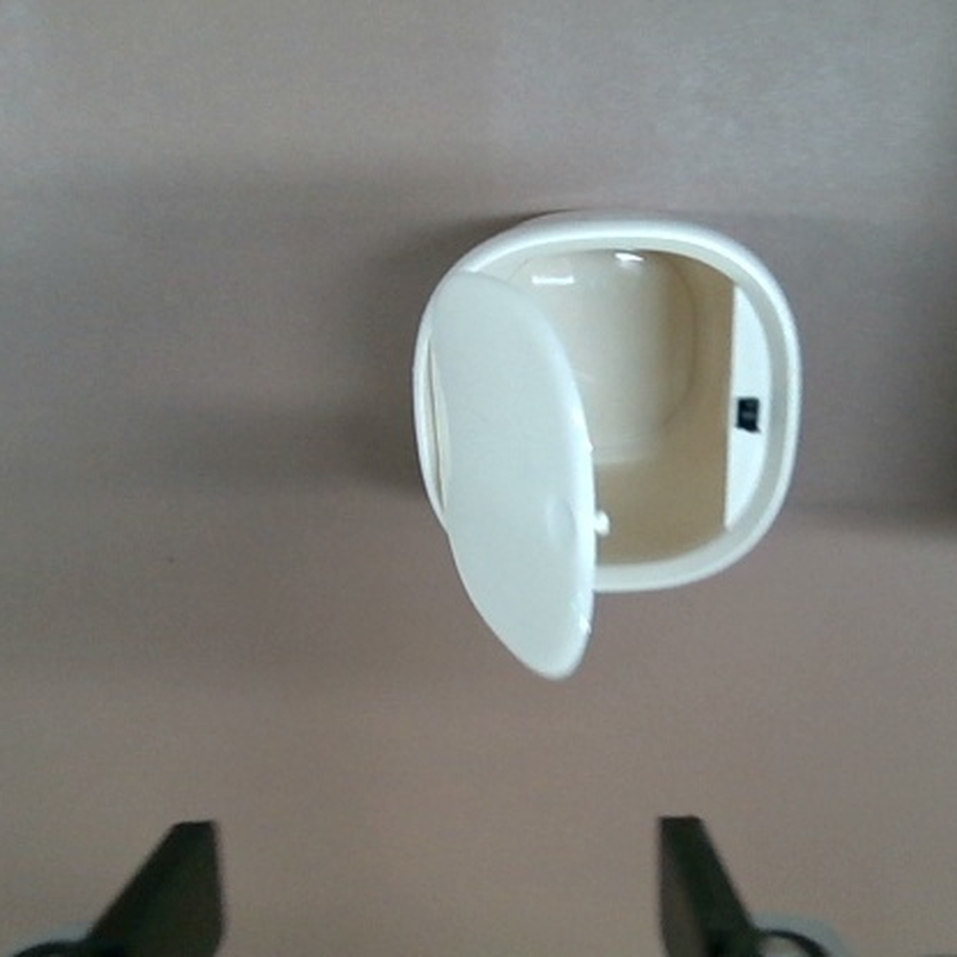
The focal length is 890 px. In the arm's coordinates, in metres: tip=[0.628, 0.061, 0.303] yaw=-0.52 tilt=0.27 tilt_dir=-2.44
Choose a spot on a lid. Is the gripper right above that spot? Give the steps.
Lid: at (514, 477)
Going straight down, the gripper lands at: (506, 549)
Error right in the image: about 0.002 m
Error up in the image: about 0.022 m
Image right, in the arm's axes = (cos(yaw), sin(yaw)) = (cos(-0.52), sin(-0.52)) = (0.868, -0.497)
Image up, in the arm's axes = (-sin(yaw), cos(yaw)) = (0.497, 0.868)
Move = error right * image right + error up * image up = 0.002 * (0.868, -0.497) + 0.022 * (0.497, 0.868) = (0.013, 0.018) m
Goal = tip + move = (0.628, 0.061) + (0.013, 0.018) = (0.641, 0.079) m
Length of the move = sqrt(0.013^2 + 0.018^2) = 0.022 m
Lined up (within 0.02 m)? 0.022 >= 0.02, so no
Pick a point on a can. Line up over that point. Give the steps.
Can: at (642, 412)
Going straight down, the gripper lands at: (506, 549)
Error right in the image: about 0.049 m
Error up in the image: about -0.010 m (as if seen from straight overhead; perspective puts the point's pixel above the landing spot)
Image right, in the arm's axes = (cos(yaw), sin(yaw)) = (cos(-0.52), sin(-0.52)) = (0.868, -0.497)
Image up, in the arm's axes = (-sin(yaw), cos(yaw)) = (0.497, 0.868)
Move = error right * image right + error up * image up = 0.049 * (0.868, -0.497) + (-0.010) * (0.497, 0.868) = (0.038, -0.033) m
Goal = tip + move = (0.628, 0.061) + (0.038, -0.033) = (0.666, 0.028) m
Length of the move = sqrt(0.038^2 + (-0.033)^2) = 0.050 m
Lined up before the move (within 0.02 m)? 0.050 >= 0.02, so no
